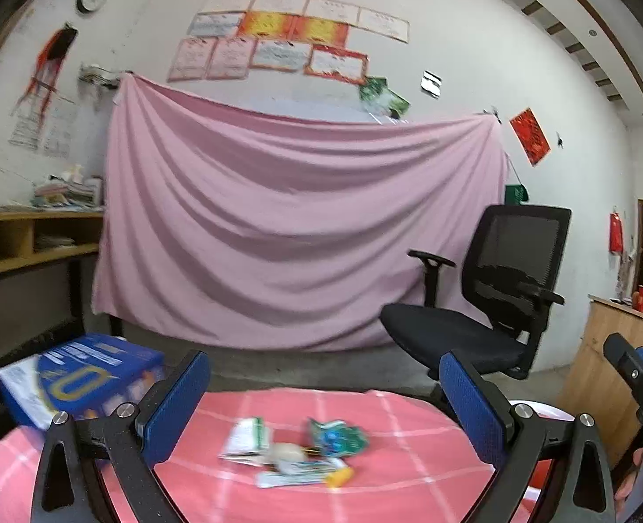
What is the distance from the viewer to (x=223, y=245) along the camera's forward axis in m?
0.994

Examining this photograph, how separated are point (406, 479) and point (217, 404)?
0.255 metres

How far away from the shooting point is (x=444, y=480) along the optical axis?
201 millimetres

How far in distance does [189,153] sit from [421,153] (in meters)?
0.979

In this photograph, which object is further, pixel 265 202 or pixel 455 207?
pixel 455 207

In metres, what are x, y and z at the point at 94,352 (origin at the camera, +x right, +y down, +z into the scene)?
(-0.268, 0.102, 0.221)

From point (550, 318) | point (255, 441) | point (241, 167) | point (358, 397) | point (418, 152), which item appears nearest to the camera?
point (255, 441)

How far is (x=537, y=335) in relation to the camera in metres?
0.535

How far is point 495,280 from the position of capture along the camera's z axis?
897 mm

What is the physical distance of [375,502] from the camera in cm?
17.8

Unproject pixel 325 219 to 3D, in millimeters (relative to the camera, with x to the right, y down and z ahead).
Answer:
(14, -164, 1048)

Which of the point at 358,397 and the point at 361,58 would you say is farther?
the point at 361,58

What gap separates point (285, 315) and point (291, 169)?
57.7 cm

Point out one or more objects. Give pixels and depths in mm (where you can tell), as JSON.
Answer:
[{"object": "yellow scrap", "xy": [340, 478], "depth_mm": 209}, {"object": "box", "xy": [78, 376]}, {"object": "counter", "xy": [409, 498], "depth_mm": 180}, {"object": "white packet", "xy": [250, 436], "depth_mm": 233}, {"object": "green wrapper", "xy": [337, 437], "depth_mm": 275}]

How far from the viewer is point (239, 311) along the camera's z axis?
102.6 cm

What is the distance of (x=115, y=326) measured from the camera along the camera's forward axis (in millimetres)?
982

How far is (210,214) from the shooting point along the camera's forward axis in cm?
96.0

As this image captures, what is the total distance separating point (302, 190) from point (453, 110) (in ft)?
2.983
